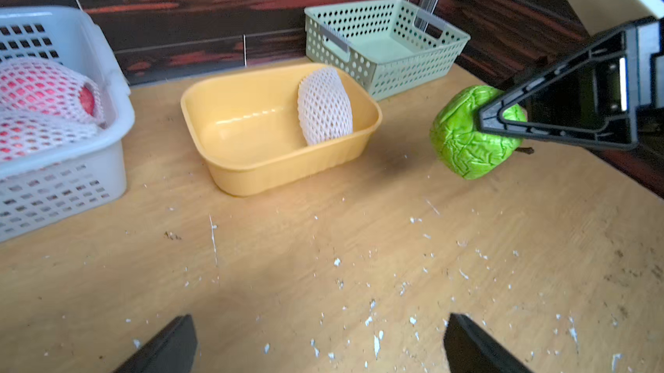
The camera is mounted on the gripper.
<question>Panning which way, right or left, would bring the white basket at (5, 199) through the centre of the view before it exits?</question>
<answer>left</answer>
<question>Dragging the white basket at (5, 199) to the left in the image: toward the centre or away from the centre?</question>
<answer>away from the centre</answer>
